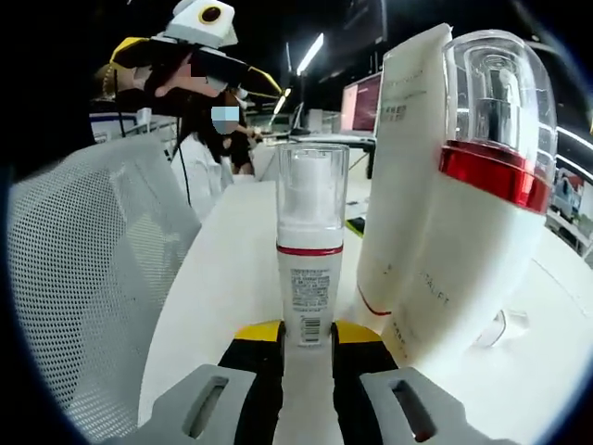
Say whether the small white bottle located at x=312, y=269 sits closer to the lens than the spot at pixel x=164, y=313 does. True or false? true
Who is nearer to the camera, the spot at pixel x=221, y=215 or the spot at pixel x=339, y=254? the spot at pixel x=339, y=254
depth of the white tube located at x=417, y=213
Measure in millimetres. 69 mm
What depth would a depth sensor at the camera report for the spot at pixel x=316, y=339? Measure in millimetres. 98 mm
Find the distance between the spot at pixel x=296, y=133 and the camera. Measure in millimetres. 768 mm
